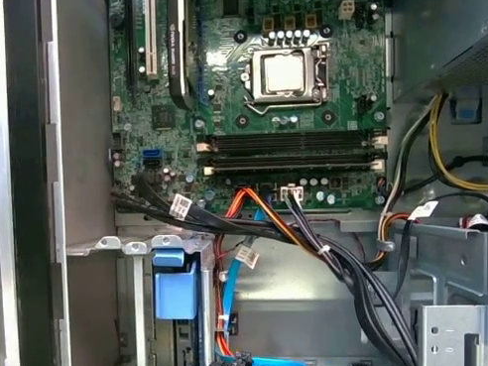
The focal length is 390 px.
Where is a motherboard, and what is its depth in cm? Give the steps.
Position in the image: (249, 83)
Endpoints: (112, 97), (385, 97)
Size in the image = 385 − 112 = 273 px
Real size ≈ 24.1 cm
Distance from the camera = focal length × real size / size in the image = 390 × 24.1 / 273 = 34.4 cm
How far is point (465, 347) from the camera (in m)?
0.202
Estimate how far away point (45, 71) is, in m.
0.210
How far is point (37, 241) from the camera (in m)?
0.210
